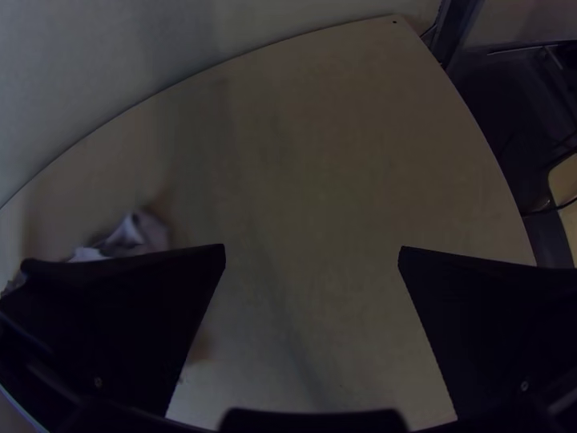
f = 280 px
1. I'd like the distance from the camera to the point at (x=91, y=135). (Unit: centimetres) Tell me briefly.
Somewhere near 38.9 centimetres.
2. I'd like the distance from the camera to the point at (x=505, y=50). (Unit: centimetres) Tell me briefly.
Somewhere near 106.3 centimetres.
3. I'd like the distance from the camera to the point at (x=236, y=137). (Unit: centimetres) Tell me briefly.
Somewhere near 33.9 centimetres.
